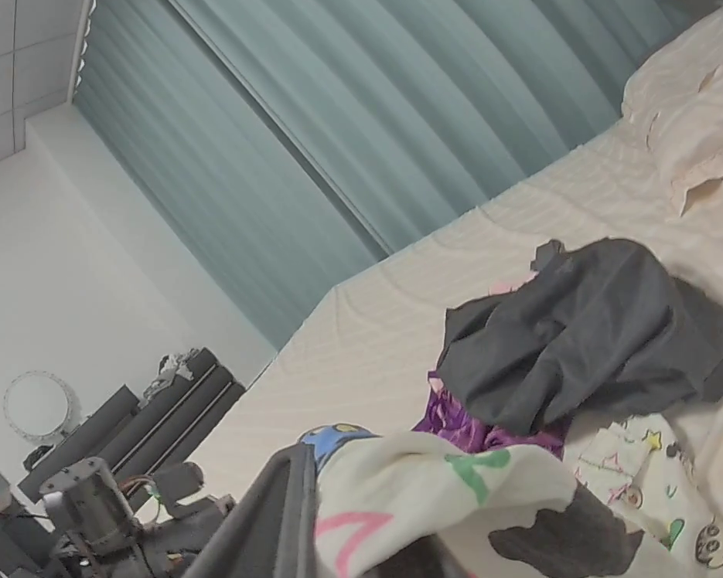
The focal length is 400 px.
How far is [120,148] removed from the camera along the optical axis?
8.955 ft

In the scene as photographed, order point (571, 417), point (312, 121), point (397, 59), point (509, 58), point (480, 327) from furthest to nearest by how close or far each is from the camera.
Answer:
point (312, 121) → point (397, 59) → point (509, 58) → point (480, 327) → point (571, 417)

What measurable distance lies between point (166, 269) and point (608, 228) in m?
2.979

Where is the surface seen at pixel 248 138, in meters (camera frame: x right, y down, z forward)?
(-0.623, -0.833, 2.068)

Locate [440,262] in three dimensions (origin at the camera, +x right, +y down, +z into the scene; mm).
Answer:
(250, -81, 1263)

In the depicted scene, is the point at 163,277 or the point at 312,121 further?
the point at 163,277

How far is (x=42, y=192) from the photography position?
267.4cm

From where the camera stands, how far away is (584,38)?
1167 millimetres

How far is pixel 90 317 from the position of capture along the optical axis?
2.709 m

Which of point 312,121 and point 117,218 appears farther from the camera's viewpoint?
point 117,218

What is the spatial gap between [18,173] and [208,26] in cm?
232.6

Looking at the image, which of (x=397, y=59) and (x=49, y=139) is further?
(x=49, y=139)

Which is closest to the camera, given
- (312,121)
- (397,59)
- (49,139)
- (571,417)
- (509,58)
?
(571,417)

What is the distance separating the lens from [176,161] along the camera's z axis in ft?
8.123

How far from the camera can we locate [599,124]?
50.81 inches

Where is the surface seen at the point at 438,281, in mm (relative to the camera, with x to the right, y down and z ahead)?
(221, -19, 1145)

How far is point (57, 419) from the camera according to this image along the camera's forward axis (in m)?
2.350

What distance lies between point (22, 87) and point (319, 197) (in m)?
2.472

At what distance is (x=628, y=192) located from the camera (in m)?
0.716

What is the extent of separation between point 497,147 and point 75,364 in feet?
10.198

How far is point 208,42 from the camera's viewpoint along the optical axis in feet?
5.867

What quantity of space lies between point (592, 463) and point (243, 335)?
9.994ft

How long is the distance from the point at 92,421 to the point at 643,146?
3.044 meters
